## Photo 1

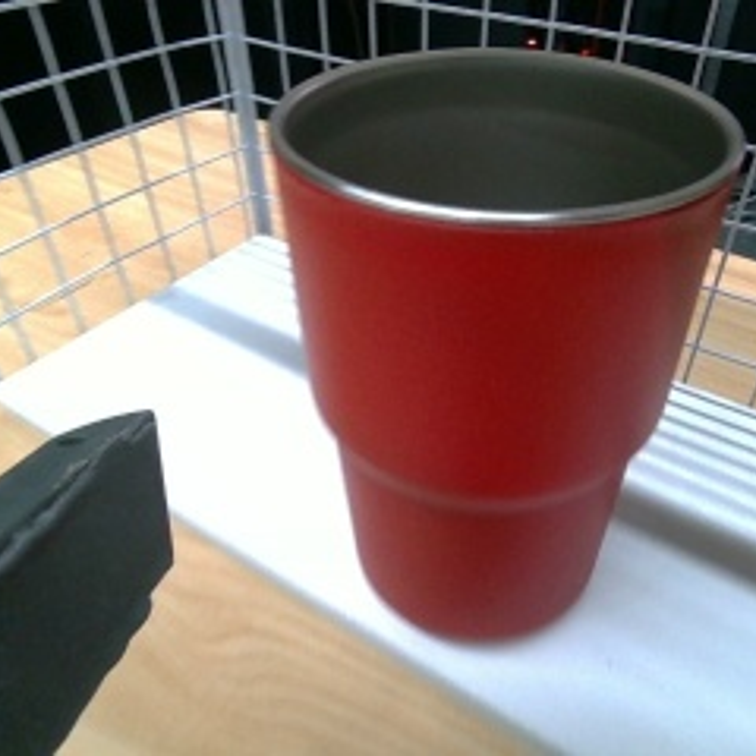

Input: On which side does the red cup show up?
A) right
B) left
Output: A
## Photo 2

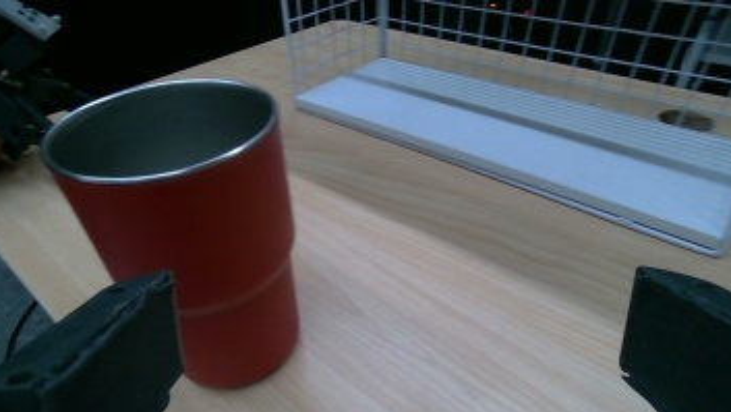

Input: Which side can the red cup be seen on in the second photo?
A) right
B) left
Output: B
